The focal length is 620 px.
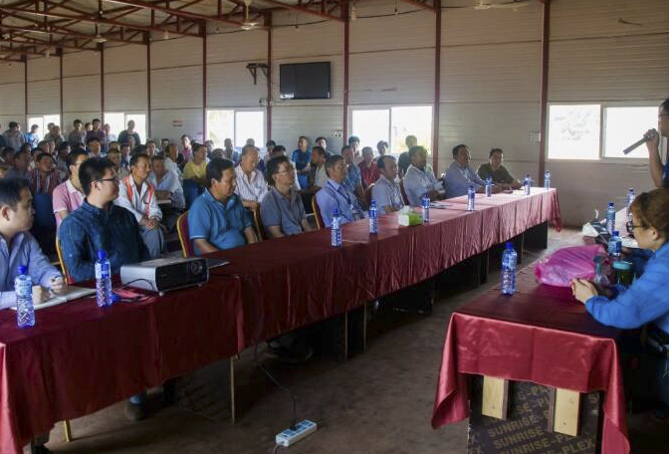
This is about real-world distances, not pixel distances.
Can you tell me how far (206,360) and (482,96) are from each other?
28.7ft

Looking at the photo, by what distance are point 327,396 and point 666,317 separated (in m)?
1.82

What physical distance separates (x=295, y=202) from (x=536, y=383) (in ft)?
9.36

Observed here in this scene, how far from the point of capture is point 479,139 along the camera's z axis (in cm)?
1072

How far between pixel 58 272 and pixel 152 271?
504 millimetres

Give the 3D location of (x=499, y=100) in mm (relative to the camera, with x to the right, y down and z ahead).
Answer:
(2781, -2144, 10425)

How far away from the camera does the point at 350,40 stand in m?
11.9

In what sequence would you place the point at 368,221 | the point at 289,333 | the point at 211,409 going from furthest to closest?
the point at 368,221 > the point at 289,333 > the point at 211,409

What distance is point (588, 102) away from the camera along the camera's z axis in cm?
971

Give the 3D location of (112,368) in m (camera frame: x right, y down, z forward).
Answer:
(-0.88, 0.56, 2.50)

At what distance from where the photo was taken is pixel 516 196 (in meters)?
7.23

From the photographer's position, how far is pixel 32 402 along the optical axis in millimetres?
2219

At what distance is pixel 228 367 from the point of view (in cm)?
343

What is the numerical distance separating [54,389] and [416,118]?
9871 mm

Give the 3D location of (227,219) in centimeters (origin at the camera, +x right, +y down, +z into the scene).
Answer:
(-73, -5, 423)

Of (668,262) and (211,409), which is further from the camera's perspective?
(211,409)

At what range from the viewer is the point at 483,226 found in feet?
19.2

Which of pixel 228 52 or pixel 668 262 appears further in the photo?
pixel 228 52

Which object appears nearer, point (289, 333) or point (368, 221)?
point (289, 333)

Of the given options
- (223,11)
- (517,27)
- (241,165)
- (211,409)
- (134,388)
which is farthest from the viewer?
(223,11)

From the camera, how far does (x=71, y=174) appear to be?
529cm

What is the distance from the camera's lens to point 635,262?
11.5 feet

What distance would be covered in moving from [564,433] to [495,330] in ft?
1.50
